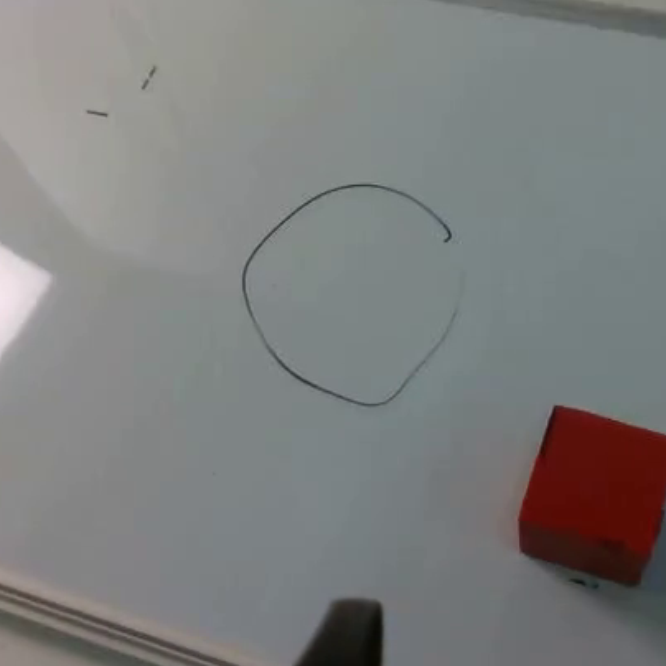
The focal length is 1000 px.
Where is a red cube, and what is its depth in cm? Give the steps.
Position in the image: (590, 516)
Opposite edges: (532, 476), (662, 514)
Apparent size = sqrt((662 - 532)**2 + (514 - 476)**2) = 135 px
Actual size ~ 4.8 cm
Distance = focal length * actual size / apparent size = 1000 * 4.8 / 135 = 35.6 cm
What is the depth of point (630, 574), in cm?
38.7
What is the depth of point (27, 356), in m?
0.487
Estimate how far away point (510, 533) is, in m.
0.420
